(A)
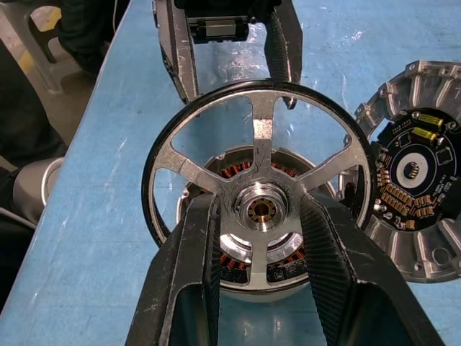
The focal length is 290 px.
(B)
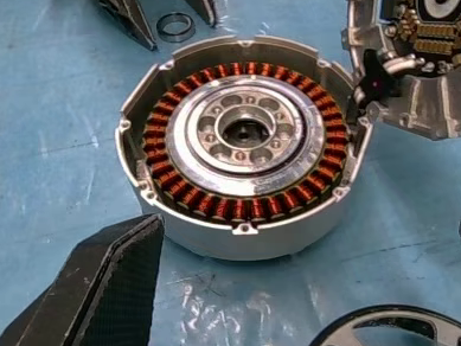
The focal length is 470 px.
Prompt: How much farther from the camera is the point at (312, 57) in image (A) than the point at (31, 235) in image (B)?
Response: 10.5 cm.

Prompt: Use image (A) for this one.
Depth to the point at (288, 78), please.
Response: 14.0 cm.

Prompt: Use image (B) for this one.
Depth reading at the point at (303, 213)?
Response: 14.9 cm.

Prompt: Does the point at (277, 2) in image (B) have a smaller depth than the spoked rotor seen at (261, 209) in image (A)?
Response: No.

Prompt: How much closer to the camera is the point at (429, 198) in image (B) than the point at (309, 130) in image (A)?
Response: 4.7 cm.

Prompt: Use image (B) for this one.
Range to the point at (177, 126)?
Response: 18.2 cm.

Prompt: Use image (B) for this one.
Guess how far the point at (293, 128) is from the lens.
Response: 17.7 cm.

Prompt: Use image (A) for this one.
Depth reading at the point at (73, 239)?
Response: 18.8 cm.

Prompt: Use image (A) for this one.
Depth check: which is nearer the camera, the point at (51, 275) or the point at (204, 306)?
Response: The point at (204, 306).

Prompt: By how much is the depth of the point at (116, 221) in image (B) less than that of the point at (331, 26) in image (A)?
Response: 12.5 cm.

